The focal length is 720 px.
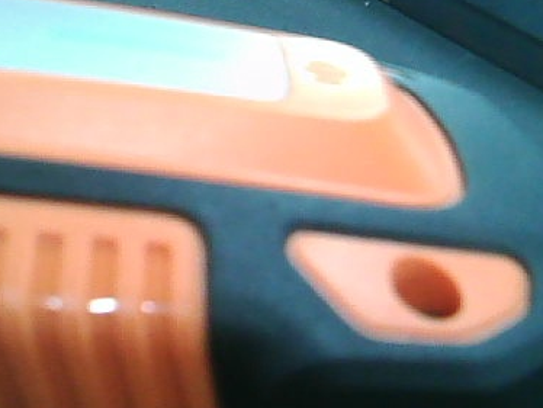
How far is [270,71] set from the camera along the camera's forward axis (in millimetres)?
82

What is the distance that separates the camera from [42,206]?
0.066m

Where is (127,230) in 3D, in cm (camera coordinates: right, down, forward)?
(-1.3, 0.2, 6.7)

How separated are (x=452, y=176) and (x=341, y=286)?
0.064ft

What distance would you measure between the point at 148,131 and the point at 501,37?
0.619 meters

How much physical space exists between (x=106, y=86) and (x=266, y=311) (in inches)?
1.19

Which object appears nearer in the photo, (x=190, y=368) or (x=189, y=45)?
(x=190, y=368)

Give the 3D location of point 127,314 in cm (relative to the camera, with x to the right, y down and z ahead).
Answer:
(-1.2, 0.9, 6.2)

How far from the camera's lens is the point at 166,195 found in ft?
0.226

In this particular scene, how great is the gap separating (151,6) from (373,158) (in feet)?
1.656

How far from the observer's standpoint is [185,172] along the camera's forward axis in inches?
2.79

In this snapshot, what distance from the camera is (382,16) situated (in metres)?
0.649

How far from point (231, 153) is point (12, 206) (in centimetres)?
2.2

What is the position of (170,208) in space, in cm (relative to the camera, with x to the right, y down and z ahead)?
(-0.9, 0.0, 6.8)

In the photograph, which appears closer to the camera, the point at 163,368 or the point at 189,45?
the point at 163,368

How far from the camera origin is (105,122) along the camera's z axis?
0.238 ft

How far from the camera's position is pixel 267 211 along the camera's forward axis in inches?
2.78

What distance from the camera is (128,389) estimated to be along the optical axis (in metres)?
0.063

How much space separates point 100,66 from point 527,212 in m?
0.046

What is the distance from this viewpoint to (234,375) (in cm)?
5.9
